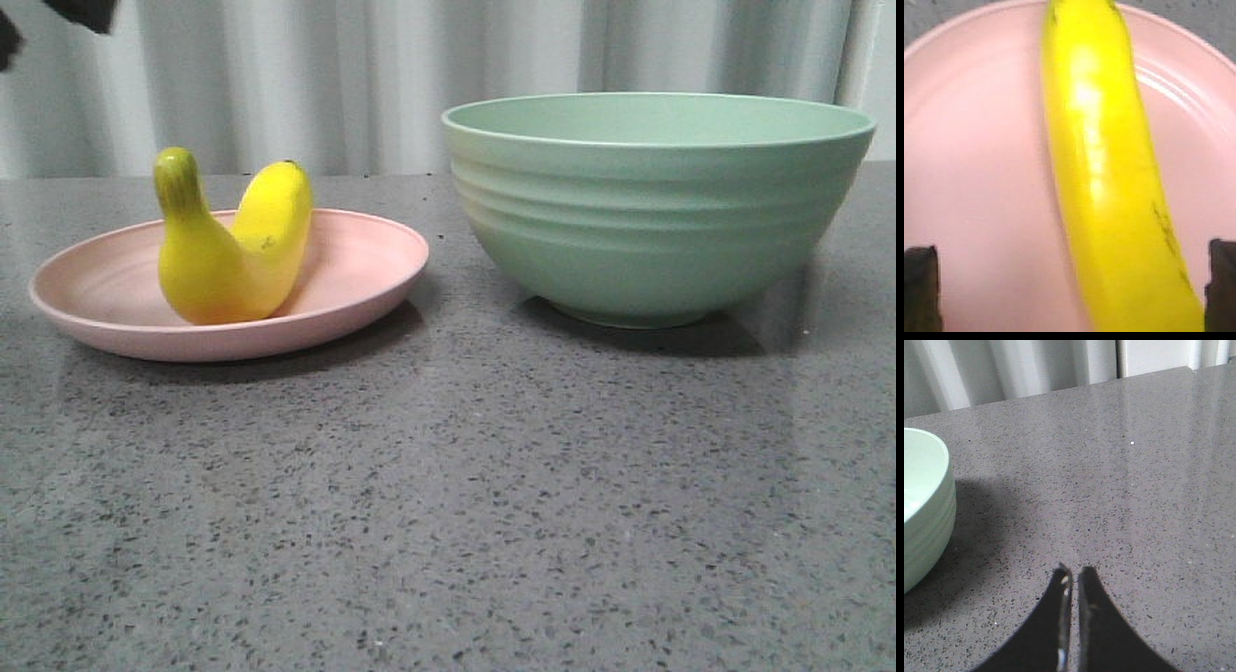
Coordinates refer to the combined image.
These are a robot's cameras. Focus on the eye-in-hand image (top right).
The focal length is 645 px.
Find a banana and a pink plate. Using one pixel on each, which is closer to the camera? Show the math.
Banana: at (1111, 228), depth ~ 21.6 cm
Pink plate: at (928, 202), depth ~ 25.4 cm
Comparison: 21.6 < 25.4
Answer: banana
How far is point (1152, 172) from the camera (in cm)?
22.8
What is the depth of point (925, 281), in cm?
10.0
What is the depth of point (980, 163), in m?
0.27
